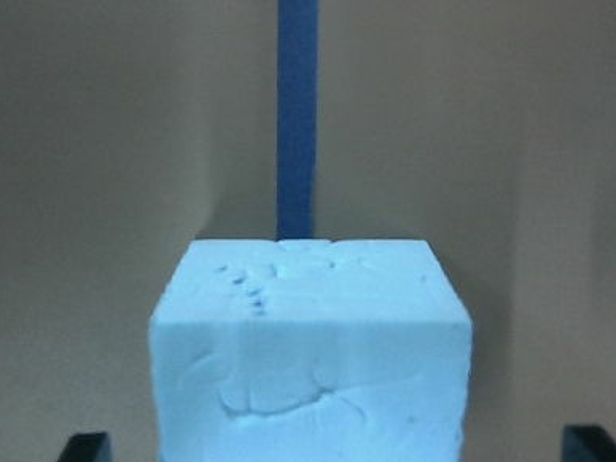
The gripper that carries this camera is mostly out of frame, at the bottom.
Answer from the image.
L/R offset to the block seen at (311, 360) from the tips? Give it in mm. 5 millimeters left to line up with the block seen at (311, 360).
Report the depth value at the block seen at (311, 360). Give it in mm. Approximately 137 millimeters.
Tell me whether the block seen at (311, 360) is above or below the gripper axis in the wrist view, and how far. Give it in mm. The block seen at (311, 360) is 26 millimeters up.
